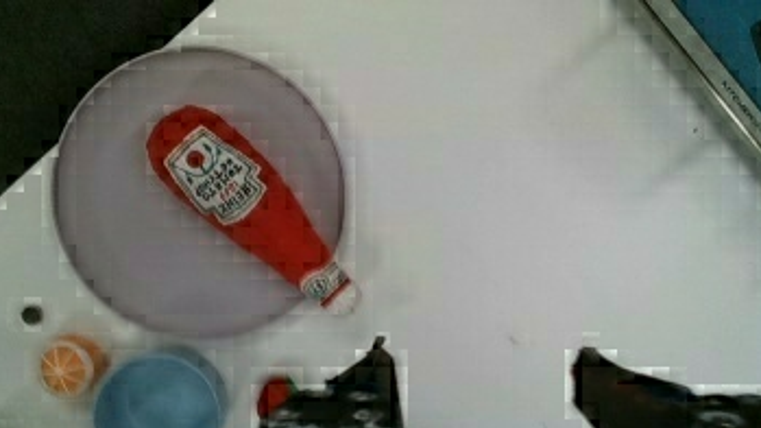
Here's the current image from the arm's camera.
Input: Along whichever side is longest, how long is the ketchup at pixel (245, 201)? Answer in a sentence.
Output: I make the ketchup at pixel (245, 201) about 8.4 inches.
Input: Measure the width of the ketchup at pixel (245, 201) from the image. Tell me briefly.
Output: 2.4 inches
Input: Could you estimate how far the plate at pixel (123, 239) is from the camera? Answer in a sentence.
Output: It's 22.4 inches away.
